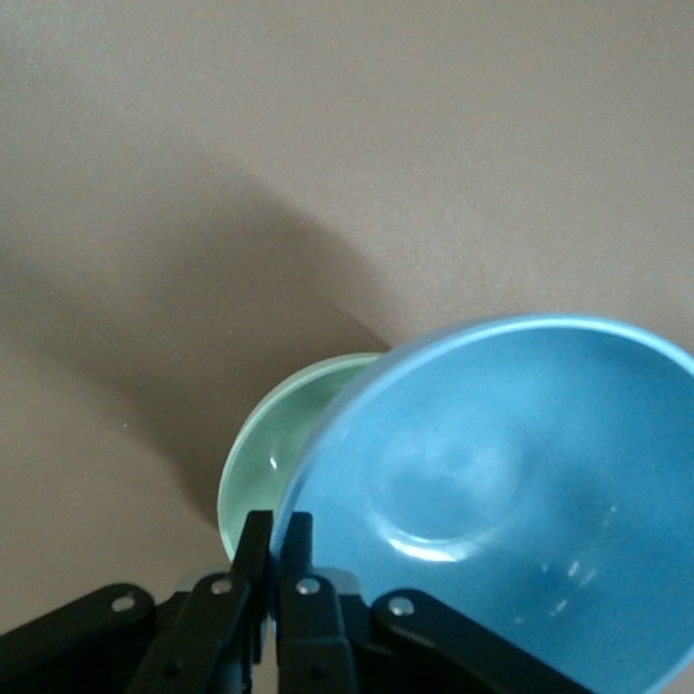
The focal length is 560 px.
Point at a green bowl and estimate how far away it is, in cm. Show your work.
Pixel: (272, 448)
Edges: (219, 528), (333, 357)
Apparent size = sqrt((333 - 219)^2 + (528 - 357)^2) = 206 px
Actual size ≈ 8.9 cm
Distance = focal length * actual size / apparent size = 560 * 8.9 / 206 = 24.2 cm
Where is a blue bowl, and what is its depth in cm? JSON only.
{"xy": [542, 493], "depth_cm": 19.1}
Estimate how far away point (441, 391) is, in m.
0.179
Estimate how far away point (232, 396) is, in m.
0.279
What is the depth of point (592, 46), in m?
0.261
